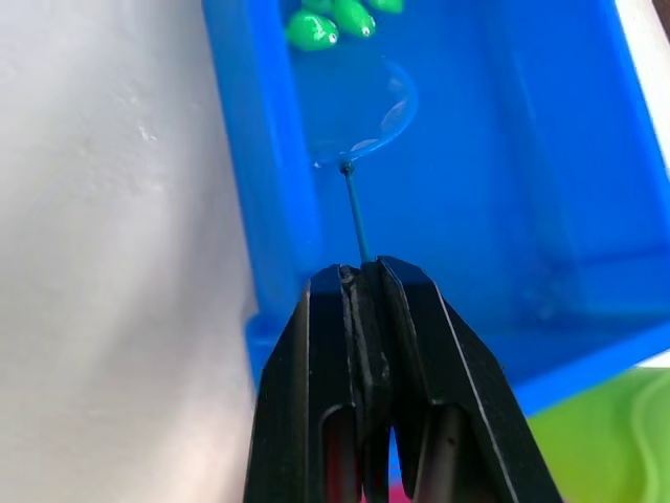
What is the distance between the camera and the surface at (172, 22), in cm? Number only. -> 19.1
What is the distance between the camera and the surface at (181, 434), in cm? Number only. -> 15.9
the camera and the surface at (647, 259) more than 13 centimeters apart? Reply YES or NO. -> YES
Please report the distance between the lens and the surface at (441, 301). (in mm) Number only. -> 69
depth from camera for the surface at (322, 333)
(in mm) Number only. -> 64
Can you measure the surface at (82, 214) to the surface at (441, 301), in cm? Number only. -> 15.3
